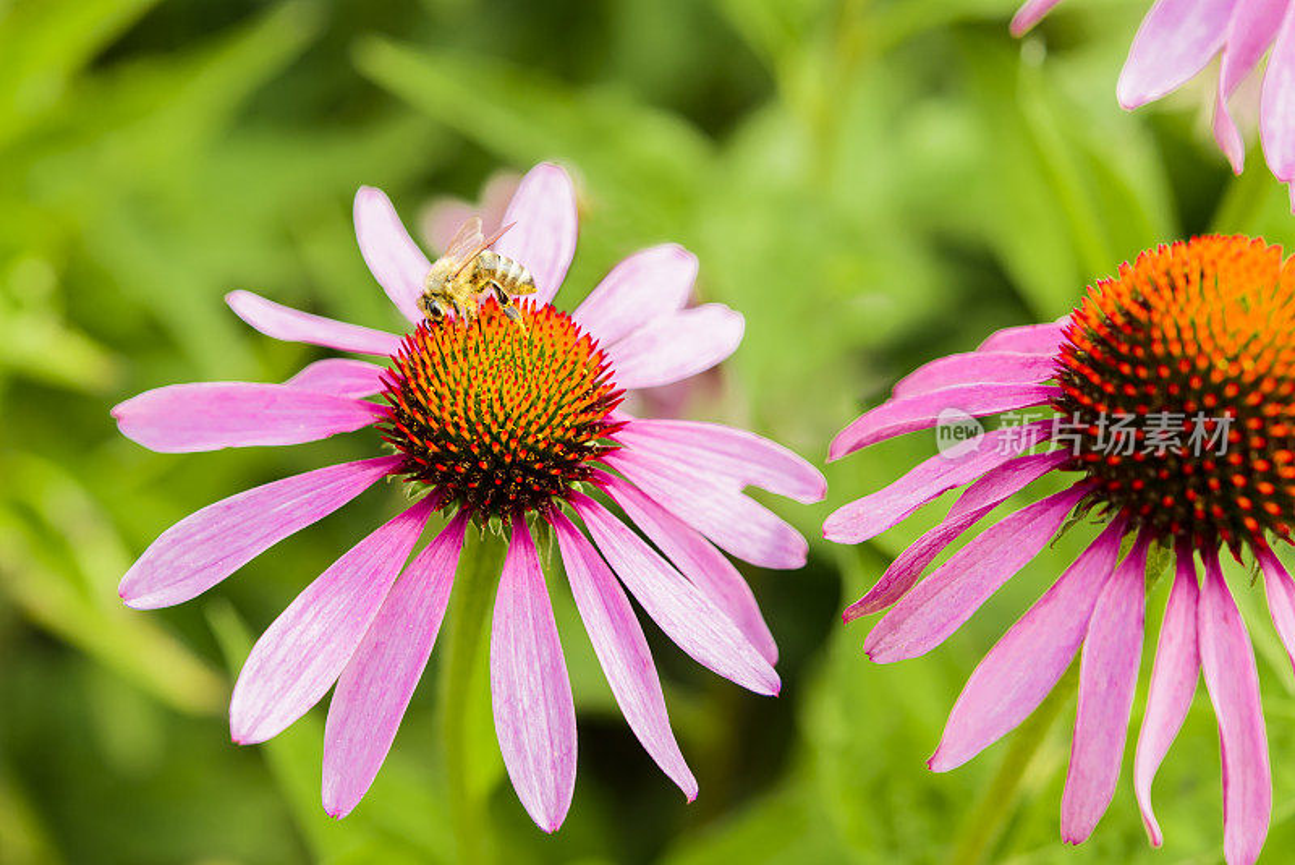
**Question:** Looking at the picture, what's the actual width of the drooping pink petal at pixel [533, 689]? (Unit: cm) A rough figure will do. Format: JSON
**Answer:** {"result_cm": 1}

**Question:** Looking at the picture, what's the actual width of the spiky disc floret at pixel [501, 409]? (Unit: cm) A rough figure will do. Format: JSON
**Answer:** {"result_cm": 3}

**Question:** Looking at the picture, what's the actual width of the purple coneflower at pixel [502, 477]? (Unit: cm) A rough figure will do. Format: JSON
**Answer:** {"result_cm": 9}

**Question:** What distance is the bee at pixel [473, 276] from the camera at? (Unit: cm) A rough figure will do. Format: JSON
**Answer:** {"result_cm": 27}

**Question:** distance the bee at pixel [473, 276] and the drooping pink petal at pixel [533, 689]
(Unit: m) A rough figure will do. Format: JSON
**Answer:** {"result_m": 0.06}

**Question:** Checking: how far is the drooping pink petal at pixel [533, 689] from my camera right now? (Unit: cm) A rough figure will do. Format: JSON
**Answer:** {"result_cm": 23}

